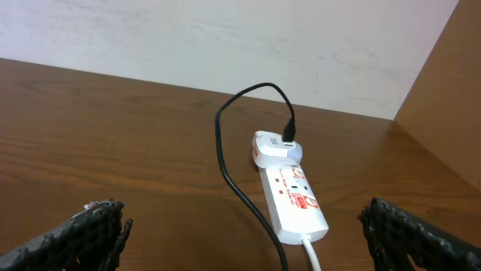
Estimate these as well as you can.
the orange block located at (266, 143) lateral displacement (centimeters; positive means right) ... not in this picture
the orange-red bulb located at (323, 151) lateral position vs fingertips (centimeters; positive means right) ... not visible
